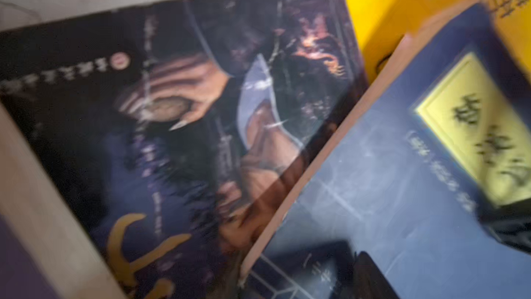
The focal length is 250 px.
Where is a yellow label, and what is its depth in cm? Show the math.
Location: (465, 110)
Opposite edges: (458, 162), (519, 117)
Apparent size = sqrt((519 - 458)^2 + (162 - 117)^2) = 76 px
True size: about 3.3 cm
Depth = focal length * true size / apparent size = 250 * 3.3 / 76 = 10.9 cm
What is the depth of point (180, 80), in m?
0.091
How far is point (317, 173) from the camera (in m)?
0.094
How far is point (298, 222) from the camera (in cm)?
9.3
